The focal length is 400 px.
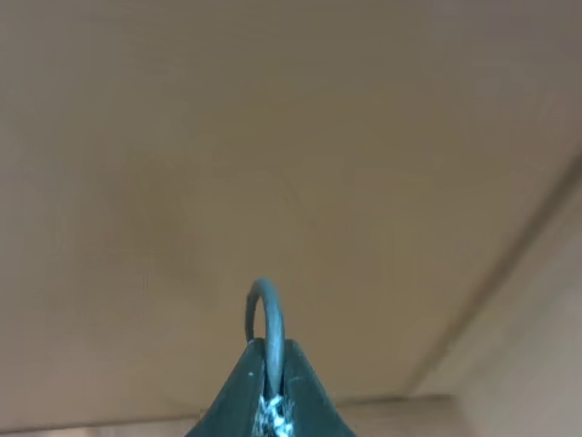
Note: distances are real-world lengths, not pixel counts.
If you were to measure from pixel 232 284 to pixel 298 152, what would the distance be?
15.8cm

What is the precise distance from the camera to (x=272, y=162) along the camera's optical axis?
0.33 metres

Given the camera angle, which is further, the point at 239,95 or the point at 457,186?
the point at 457,186

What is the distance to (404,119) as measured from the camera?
0.35 metres

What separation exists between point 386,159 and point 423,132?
1.61 inches

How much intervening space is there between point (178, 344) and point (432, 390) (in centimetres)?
47.2

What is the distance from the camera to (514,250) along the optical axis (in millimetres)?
517

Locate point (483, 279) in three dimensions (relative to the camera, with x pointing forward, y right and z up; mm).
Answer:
(538, 260, -83)

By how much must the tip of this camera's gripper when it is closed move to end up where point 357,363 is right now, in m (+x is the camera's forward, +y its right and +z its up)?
(0.477, 0.099, -0.176)

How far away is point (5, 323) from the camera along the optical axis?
1.171ft

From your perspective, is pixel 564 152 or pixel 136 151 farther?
pixel 564 152

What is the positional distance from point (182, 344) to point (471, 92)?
1.281ft

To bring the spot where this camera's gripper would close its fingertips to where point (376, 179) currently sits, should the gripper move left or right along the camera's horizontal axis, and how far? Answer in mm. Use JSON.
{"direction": "right", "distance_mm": 86}

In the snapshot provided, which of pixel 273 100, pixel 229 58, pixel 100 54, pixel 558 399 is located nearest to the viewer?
pixel 100 54

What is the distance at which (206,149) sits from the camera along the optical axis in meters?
0.31

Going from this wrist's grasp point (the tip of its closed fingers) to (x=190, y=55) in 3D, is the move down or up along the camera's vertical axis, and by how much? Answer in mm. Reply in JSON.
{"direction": "up", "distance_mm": 146}

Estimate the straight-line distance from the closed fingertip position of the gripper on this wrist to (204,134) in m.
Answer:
0.24

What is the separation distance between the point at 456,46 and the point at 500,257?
30.6 centimetres

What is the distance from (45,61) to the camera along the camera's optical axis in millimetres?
243

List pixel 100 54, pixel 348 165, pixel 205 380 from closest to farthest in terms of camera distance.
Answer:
pixel 100 54 < pixel 348 165 < pixel 205 380

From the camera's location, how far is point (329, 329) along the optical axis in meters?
0.51

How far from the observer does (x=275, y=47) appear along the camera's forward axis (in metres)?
0.28

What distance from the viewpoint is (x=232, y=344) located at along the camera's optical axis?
1.526 feet

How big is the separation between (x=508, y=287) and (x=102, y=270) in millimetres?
529

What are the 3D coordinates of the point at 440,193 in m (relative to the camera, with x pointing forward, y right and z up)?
(0.417, 0.157, 0.026)

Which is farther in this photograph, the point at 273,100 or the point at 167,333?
the point at 167,333

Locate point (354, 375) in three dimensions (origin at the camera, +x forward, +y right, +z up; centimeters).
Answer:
(59.1, 9.5, -23.6)
